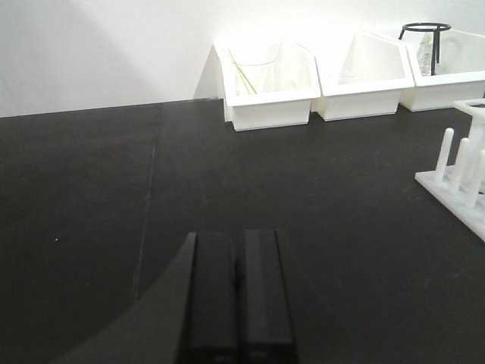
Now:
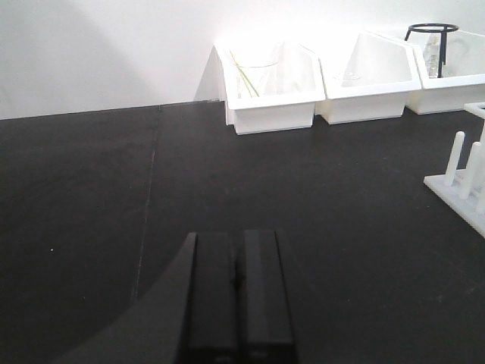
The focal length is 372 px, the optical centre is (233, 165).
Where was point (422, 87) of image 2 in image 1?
[415, 85]
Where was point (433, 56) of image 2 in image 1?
[426, 55]
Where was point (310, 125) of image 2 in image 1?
[306, 122]
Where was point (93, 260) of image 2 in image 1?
[97, 249]
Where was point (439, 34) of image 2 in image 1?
[432, 33]
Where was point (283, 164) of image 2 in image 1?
[280, 159]
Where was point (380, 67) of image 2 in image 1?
[375, 65]
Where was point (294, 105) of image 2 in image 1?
[291, 102]
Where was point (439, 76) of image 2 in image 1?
[433, 74]
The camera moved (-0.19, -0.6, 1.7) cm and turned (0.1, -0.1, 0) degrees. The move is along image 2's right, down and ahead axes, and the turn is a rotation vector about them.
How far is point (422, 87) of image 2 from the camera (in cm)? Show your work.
Match in image 1: (415, 85)
Lens distortion: small
Corrected for the turn = (415, 85) rotated by (-0.1, 0.1, 0) degrees = (416, 86)
Shift in x = 416 - 422 = -6 px, too small to triangulate
Depth by eye: about 61.0 cm
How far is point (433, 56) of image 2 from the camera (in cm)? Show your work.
Match in image 1: (426, 55)
Lens distortion: small
Corrected for the turn = (426, 55) rotated by (-0.1, 0.1, 0) degrees = (427, 56)
Shift in x = 427 - 433 = -6 px, too small to triangulate
Depth by eye: about 68.6 cm
